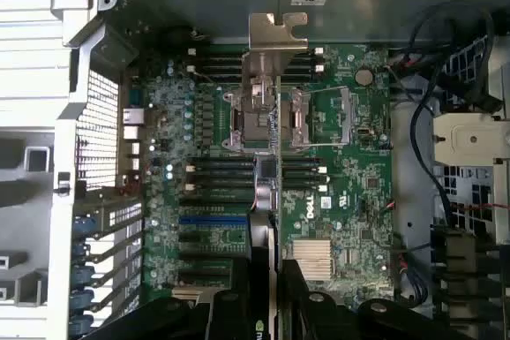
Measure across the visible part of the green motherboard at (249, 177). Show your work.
Actual span ≈ 28.3 cm
Endpoints: (142, 179), (390, 175)
Apparent span = √((390 − 142)² + (179 − 175)²) = 248 px
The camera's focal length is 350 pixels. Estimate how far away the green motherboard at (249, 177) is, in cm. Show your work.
Depth = focal length × actual span ÷ apparent span = 350 × 28.3 ÷ 248 = 39.9 cm
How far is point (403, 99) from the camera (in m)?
0.401
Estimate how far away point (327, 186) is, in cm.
39.1
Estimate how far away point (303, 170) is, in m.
0.391
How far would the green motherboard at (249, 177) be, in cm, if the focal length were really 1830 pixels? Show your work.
Depth = focal length × actual span ÷ apparent span = 1830 × 28.3 ÷ 248 = 208.8 cm
